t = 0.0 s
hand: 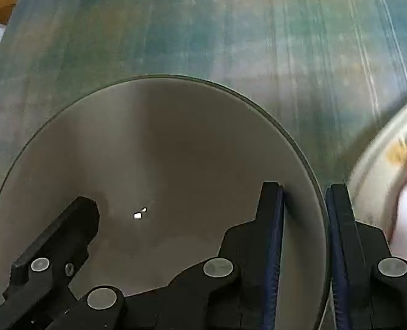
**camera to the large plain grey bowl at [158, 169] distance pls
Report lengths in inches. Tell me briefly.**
About 6.3in from the camera.

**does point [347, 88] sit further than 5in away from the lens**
yes

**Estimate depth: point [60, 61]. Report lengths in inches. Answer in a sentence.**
The depth is 10.9in.

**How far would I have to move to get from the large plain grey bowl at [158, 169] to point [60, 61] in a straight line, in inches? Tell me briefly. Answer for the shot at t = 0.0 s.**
roughly 6.8in

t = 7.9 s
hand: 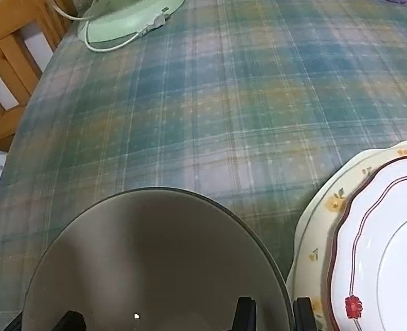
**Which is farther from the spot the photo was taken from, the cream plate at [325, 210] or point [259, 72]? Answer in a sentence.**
Point [259, 72] is the more distant one.

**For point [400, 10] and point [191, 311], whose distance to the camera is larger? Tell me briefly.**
Point [400, 10].

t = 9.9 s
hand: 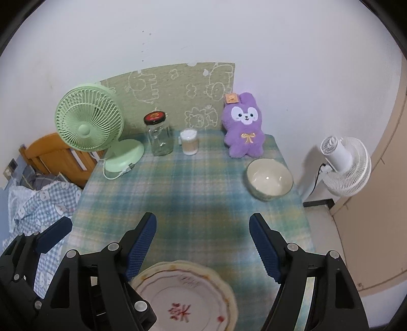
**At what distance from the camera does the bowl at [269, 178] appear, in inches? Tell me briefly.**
15.9in, roughly.

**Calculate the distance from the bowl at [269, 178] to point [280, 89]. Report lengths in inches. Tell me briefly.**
approx 13.4in

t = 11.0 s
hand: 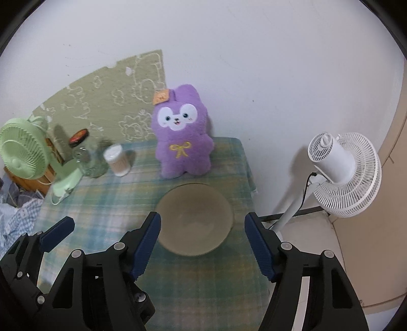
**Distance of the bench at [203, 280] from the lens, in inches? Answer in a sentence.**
That's 8.6in.

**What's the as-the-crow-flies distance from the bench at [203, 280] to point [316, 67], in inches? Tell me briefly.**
Approximately 22.9in.

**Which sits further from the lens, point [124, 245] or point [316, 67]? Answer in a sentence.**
It would be point [316, 67].

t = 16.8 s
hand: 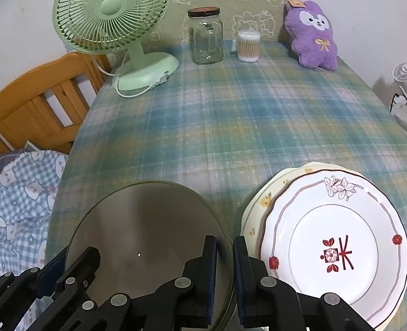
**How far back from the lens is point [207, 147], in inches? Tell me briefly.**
Approximately 11.6in.

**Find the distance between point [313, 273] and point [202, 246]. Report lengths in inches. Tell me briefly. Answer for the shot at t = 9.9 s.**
Estimated: 11.5in.

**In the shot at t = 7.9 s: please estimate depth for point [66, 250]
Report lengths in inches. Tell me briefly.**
Somewhere near 5.5in.

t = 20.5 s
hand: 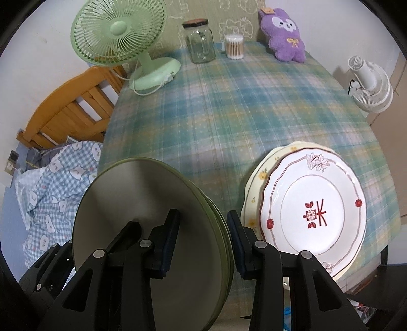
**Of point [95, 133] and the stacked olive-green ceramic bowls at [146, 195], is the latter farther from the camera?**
no

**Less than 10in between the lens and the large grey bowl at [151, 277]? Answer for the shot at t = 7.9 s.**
yes

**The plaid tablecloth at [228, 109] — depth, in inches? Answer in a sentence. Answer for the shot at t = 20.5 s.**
The depth is 11.4in.

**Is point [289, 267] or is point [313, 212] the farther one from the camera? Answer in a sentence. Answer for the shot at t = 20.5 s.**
My answer is point [313, 212].

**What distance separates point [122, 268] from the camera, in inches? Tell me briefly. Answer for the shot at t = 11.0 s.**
Roughly 2.4in.

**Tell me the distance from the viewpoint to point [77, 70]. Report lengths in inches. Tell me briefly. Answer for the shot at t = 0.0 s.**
Roughly 10.6in from the viewpoint.

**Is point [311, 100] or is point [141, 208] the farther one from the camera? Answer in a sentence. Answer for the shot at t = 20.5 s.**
Point [311, 100] is the farther one.

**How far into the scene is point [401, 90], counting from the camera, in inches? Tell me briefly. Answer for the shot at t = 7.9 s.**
10.7in or so.

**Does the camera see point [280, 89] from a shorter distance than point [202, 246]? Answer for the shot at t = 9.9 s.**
no

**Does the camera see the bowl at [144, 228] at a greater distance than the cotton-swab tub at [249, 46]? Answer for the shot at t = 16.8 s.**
no

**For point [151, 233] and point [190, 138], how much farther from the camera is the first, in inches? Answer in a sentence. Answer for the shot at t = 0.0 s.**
Point [151, 233] sits 1.0in further back.

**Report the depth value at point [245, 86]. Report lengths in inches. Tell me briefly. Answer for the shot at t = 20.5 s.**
12.3in from the camera.

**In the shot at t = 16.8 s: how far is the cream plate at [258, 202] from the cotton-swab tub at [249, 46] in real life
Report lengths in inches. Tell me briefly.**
Around 15.5in, point to point.

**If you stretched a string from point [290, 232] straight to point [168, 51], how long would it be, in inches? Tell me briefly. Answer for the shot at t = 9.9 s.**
Estimated: 24.7in.

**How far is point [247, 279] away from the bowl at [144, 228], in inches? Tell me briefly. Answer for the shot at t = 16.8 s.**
About 4.3in.

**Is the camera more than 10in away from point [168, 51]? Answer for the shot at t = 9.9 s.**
yes

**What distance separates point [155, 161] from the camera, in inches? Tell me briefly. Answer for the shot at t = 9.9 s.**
Around 20.2in.

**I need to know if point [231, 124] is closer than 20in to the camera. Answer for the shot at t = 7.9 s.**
yes

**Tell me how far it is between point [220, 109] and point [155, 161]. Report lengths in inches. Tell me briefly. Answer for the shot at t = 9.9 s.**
Roughly 11.8in in a straight line.

